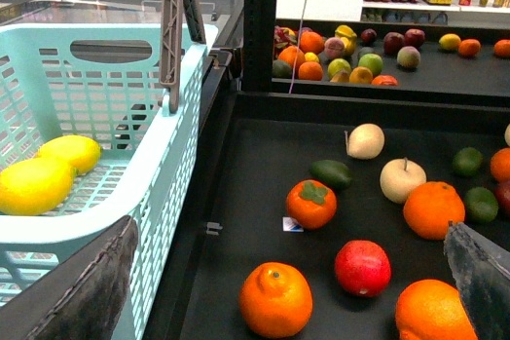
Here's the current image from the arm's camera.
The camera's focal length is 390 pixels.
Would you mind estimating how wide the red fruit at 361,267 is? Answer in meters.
roughly 0.081 m
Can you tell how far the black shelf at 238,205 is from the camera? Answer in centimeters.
That's 73.2 cm.
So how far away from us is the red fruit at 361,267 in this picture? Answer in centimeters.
Maybe 53.8 cm.
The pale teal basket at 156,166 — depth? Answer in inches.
Somewhere near 8.6 in.
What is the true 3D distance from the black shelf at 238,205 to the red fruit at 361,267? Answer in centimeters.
roughly 27.1 cm
